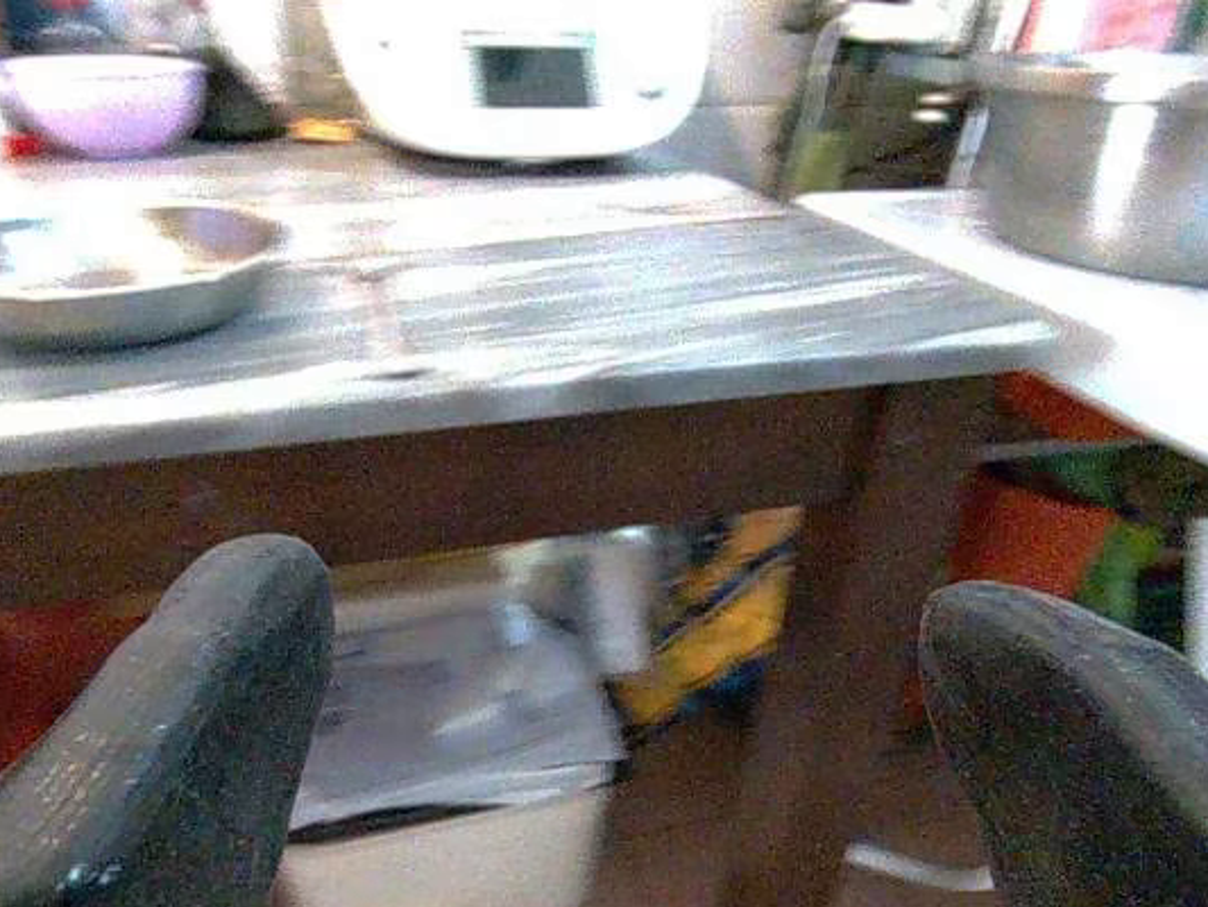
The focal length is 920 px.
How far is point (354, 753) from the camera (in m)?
0.82
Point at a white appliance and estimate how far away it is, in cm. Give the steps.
Position in the image: (452, 78)
Opposite edges: (347, 80), (701, 80)
Span in pixels = 701 - 347 = 354 px
Physical span ~ 27.3 cm
Depth = focal length * physical span / span in pixels = 920 * 27.3 / 354 = 70.9 cm
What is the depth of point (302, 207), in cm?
59.9
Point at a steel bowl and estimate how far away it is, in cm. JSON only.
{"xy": [1136, 164], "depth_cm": 50.3}
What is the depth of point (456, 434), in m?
0.38
